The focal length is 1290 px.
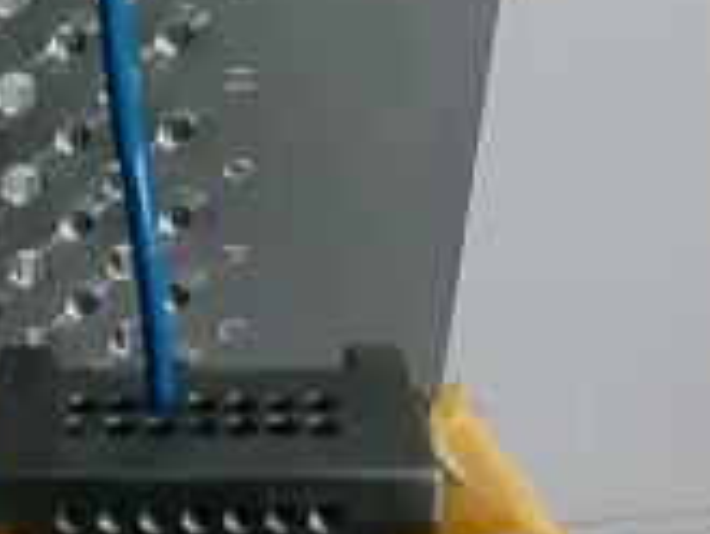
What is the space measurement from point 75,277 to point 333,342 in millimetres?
60

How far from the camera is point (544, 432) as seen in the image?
1.252m

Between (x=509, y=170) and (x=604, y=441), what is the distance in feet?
1.204

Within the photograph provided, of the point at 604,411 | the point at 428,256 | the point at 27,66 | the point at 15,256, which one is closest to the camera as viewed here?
the point at 27,66

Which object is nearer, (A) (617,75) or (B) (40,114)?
(B) (40,114)

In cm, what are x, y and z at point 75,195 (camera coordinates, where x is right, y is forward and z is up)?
(-5.5, 25.2, 1.4)

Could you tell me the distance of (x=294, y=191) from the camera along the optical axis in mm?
263

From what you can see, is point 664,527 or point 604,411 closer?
point 604,411

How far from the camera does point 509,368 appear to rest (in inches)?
46.73

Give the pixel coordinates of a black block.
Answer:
[200,471]

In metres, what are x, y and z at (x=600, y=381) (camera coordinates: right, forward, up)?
(0.220, 1.223, -0.103)

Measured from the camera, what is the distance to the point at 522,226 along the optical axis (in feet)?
3.498

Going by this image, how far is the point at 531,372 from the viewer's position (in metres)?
1.198

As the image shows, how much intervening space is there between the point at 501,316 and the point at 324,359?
0.861 metres

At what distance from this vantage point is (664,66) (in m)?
0.981

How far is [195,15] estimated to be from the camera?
23.6 cm

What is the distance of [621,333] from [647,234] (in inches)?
4.62

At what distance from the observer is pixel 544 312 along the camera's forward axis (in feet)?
3.765
